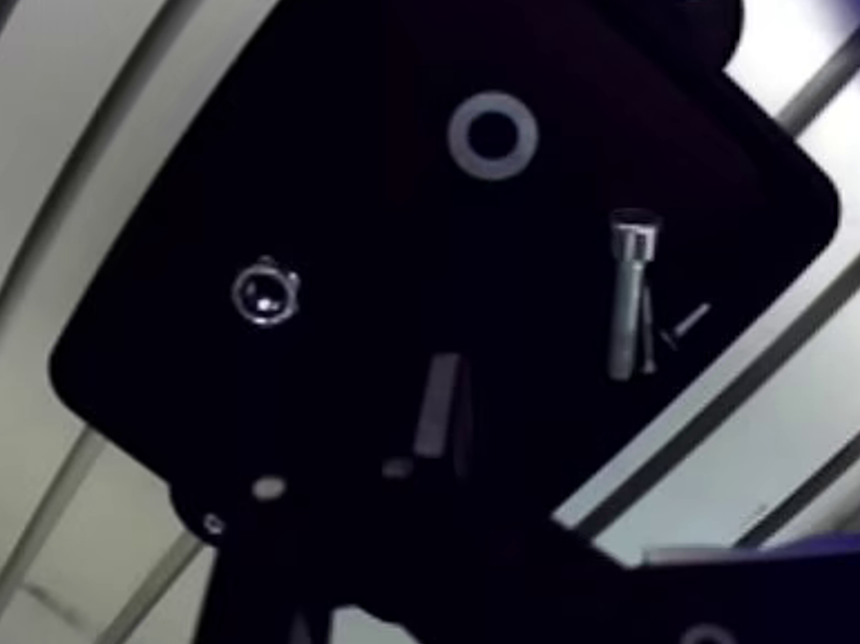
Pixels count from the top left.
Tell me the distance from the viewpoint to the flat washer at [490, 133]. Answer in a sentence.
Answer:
The flat washer at [490, 133] sits 222 millimetres from the camera.
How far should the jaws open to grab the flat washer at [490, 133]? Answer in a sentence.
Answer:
The width across the flat washer at [490, 133] works out to 24 millimetres.
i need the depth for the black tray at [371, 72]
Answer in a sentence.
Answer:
Judging by eye, the black tray at [371, 72] is 215 millimetres from the camera.
